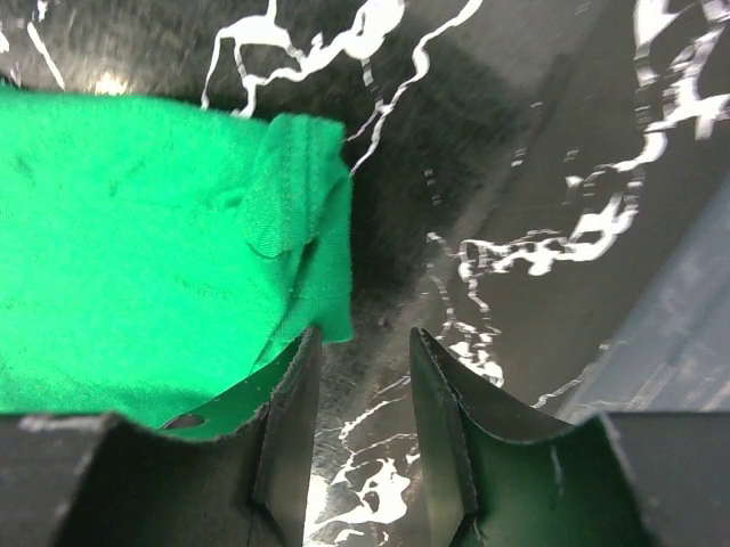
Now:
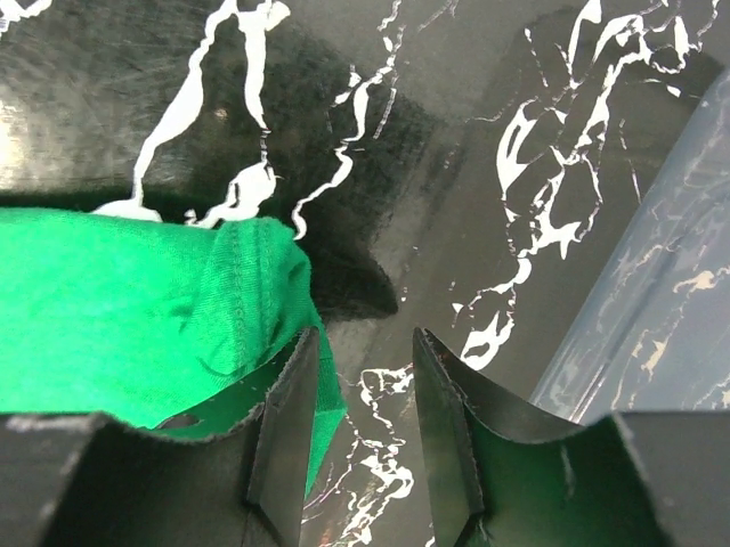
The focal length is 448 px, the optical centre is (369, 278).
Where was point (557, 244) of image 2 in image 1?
[696, 119]
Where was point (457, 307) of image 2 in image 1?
[571, 181]
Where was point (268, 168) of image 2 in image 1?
out of view
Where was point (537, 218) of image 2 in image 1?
[676, 85]
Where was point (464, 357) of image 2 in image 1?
[572, 243]
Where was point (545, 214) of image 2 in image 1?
[688, 80]
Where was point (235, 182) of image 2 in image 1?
[360, 8]
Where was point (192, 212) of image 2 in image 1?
[315, 37]
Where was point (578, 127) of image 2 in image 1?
out of view
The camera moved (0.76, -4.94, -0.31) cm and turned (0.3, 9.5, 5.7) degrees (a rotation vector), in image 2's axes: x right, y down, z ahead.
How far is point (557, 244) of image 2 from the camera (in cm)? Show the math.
In image 1: (696, 119)
Lens distortion: small
With the camera's turn undone = (696, 119) rotated by (-0.3, -9.5, -5.7) degrees = (578, 111)
Shift in y = 111 - 244 = -133 px
Pixels from centre = 111 - 278 = -167 px
Depth = (focal length * move down - pixels from centre * move ahead) / shift = (448 * (-4.94) - (-167) * (-0.31)) / (-133) = (-2213.12 - 51.77) / (-133) = -2264.89 / (-133) = 17.0 cm
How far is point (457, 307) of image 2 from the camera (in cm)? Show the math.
In image 1: (571, 181)
Lens distortion: small
With the camera's turn undone = (571, 181) rotated by (-0.3, -9.5, -5.7) degrees = (477, 174)
Shift in y = 174 - 307 = -133 px
Pixels from centre = 174 - 278 = -104 px
Depth = (focal length * move down - pixels from centre * move ahead) / shift = (448 * (-4.94) - (-104) * (-0.31)) / (-133) = (-2213.12 - 32.24) / (-133) = -2245.36 / (-133) = 16.9 cm
